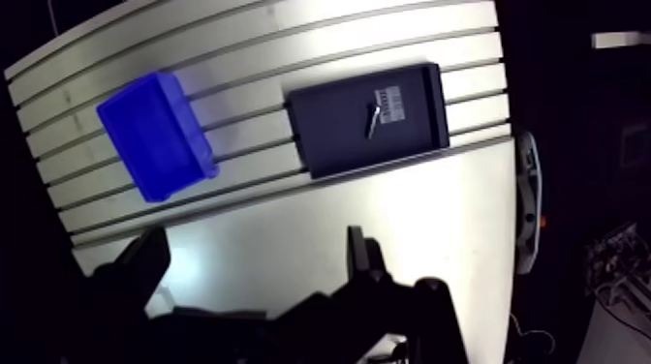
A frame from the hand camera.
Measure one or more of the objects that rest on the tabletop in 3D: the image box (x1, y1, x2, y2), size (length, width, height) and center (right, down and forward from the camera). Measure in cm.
- blue plastic bin: [97, 73, 218, 202]; [17.1, 11.5, 7.3]; [-22.8, -6.7, 47.3] cm

